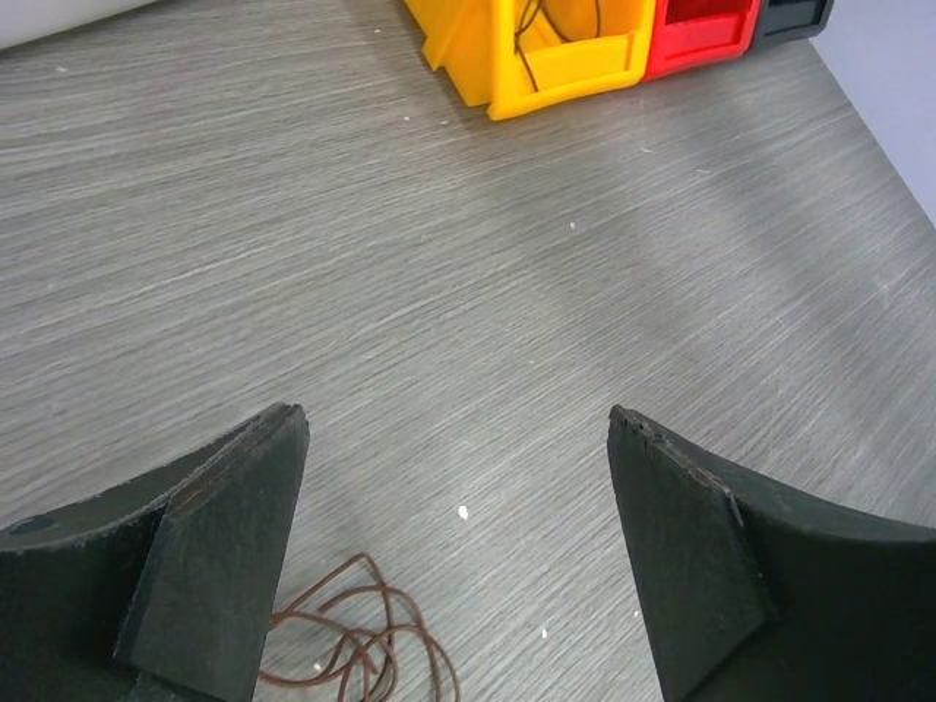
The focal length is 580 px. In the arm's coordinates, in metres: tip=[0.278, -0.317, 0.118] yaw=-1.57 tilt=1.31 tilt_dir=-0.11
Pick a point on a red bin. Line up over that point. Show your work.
Red bin: at (696, 32)
Going straight down, the gripper lands at: (366, 489)
Gap right in the picture: about 0.179 m
Gap up in the picture: about 0.289 m
Picture right, in the arm's axes = (cos(yaw), sin(yaw)) = (cos(-1.57), sin(-1.57)) = (0.001, -1.000)
Picture up, in the arm's axes = (-sin(yaw), cos(yaw)) = (1.000, 0.001)
Move = gap right * picture right + gap up * picture up = 0.179 * (0.001, -1.000) + 0.289 * (1.000, 0.001) = (0.289, -0.179) m
New position = tip + move = (0.278, -0.317) + (0.289, -0.179) = (0.567, -0.496) m
Length of the move = sqrt(0.289^2 + (-0.179)^2) = 0.340 m
Lined up already (within 0.02 m)? 0.340 >= 0.02, so no
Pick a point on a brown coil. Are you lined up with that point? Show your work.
Brown coil: at (361, 639)
Going straight down, the gripper lands at: (366, 489)
Gap right in the picture: about 0.003 m
Gap up in the picture: about -0.055 m
Picture right, in the arm's axes = (cos(yaw), sin(yaw)) = (cos(-1.57), sin(-1.57)) = (0.001, -1.000)
Picture up, in the arm's axes = (-sin(yaw), cos(yaw)) = (1.000, 0.001)
Move = gap right * picture right + gap up * picture up = 0.003 * (0.001, -1.000) + (-0.055) * (1.000, 0.001) = (-0.055, -0.003) m
New position = tip + move = (0.278, -0.317) + (-0.055, -0.003) = (0.223, -0.320) m
Length of the move = sqrt((-0.055)^2 + (-0.003)^2) = 0.055 m
Lined up (within 0.02 m)? 0.055 >= 0.02, so no
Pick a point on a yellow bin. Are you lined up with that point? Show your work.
Yellow bin: at (518, 57)
Going straight down, the gripper lands at: (366, 489)
Gap right in the picture: about 0.048 m
Gap up in the picture: about 0.203 m
Picture right, in the arm's axes = (cos(yaw), sin(yaw)) = (cos(-1.57), sin(-1.57)) = (0.001, -1.000)
Picture up, in the arm's axes = (-sin(yaw), cos(yaw)) = (1.000, 0.001)
Move = gap right * picture right + gap up * picture up = 0.048 * (0.001, -1.000) + 0.203 * (1.000, 0.001) = (0.203, -0.048) m
New position = tip + move = (0.278, -0.317) + (0.203, -0.048) = (0.481, -0.365) m
Length of the move = sqrt(0.203^2 + (-0.048)^2) = 0.209 m
Lined up (within 0.02 m)? 0.209 >= 0.02, so no
